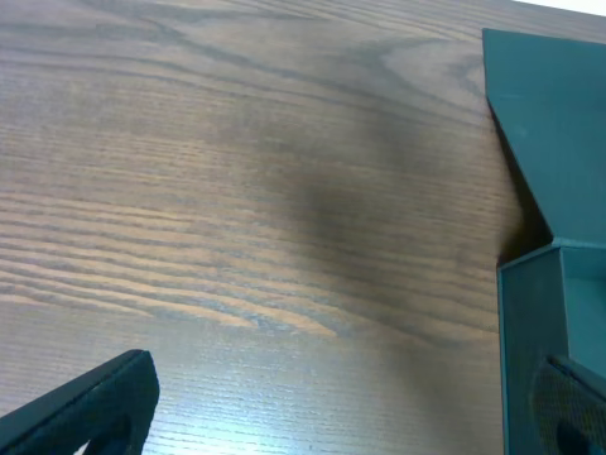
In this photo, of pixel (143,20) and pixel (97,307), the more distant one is pixel (143,20).
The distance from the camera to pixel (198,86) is 36.8 cm.
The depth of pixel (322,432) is 28.9 cm.
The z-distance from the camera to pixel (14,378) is 29.9 cm.
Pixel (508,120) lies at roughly 34.2 cm from the camera.
